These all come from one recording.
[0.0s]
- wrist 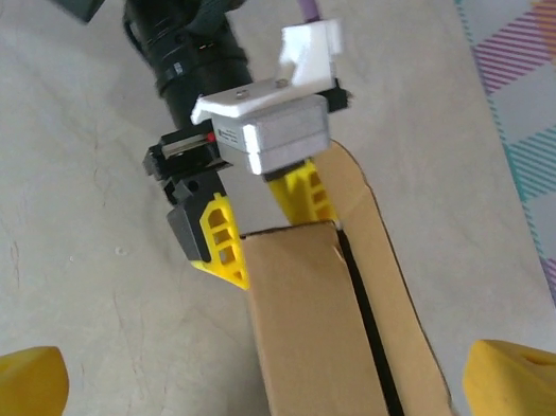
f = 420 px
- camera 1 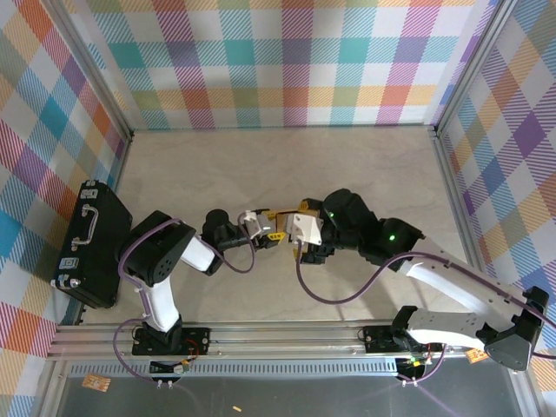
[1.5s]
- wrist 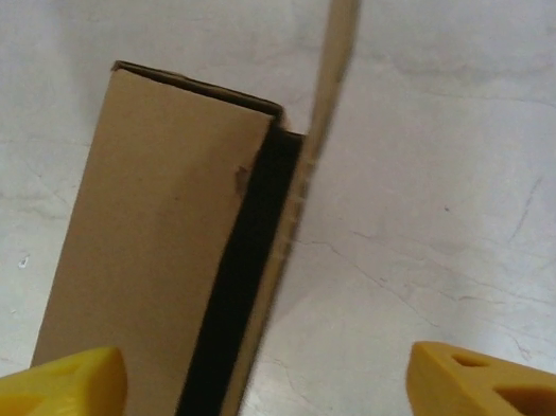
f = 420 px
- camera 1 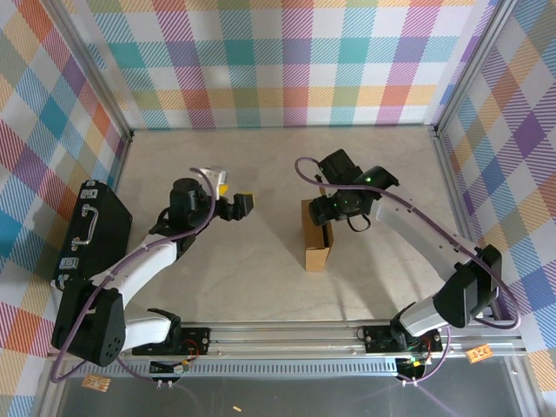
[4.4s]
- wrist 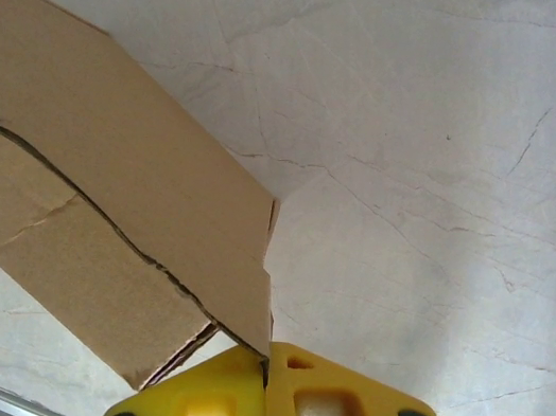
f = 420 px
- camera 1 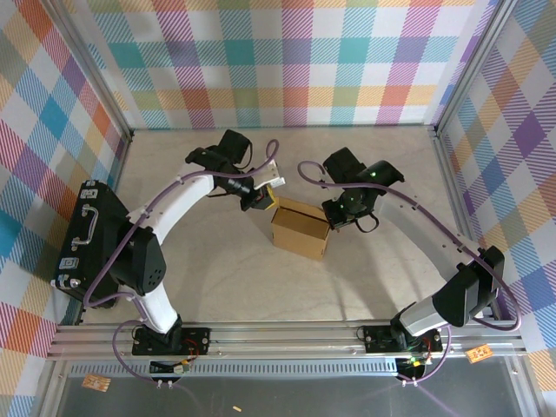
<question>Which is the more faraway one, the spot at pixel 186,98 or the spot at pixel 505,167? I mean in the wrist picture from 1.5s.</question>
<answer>Looks like the spot at pixel 505,167.</answer>
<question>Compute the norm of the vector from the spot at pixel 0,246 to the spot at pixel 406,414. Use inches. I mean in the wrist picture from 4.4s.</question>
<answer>Straight line: 4.6 inches.</answer>
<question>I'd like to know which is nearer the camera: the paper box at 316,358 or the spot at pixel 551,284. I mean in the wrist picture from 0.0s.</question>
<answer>Looks like the paper box at 316,358.</answer>
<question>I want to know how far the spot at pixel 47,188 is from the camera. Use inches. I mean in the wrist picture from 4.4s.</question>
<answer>4.4 inches.</answer>
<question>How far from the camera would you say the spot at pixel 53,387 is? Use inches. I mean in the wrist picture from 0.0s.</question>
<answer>Close to 3.4 inches.</answer>
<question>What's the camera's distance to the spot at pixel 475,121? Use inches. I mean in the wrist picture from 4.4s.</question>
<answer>About 10.1 inches from the camera.</answer>
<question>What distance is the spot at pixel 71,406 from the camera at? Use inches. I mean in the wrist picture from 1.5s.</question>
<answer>I'd say 2.7 inches.</answer>
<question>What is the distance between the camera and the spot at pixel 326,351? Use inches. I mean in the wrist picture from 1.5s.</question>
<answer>Somewhere near 10.7 inches.</answer>
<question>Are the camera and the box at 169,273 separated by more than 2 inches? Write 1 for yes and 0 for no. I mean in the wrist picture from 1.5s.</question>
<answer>1</answer>
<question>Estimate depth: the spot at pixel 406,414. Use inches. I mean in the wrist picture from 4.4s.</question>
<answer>Roughly 2.4 inches.</answer>
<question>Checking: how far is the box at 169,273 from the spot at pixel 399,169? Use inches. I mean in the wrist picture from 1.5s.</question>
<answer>~7.5 inches</answer>
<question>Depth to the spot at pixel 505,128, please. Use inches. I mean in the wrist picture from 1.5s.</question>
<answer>The depth is 10.3 inches.</answer>
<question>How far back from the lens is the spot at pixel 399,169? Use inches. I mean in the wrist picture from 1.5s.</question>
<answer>The camera is 10.4 inches from the spot at pixel 399,169.</answer>
